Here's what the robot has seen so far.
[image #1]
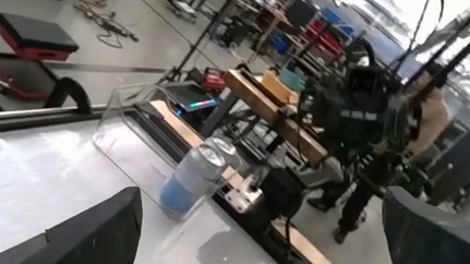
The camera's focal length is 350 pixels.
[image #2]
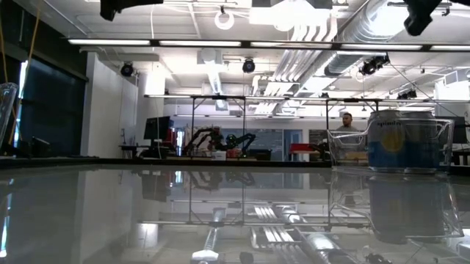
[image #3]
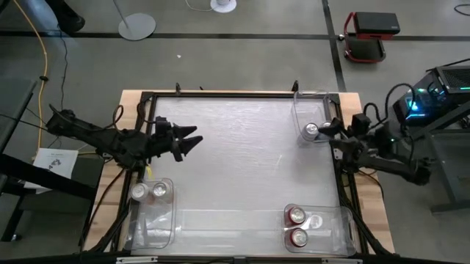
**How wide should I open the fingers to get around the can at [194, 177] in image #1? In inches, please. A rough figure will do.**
It measures about 3 in.

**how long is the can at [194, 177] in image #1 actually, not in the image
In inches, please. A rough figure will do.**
close to 5 in

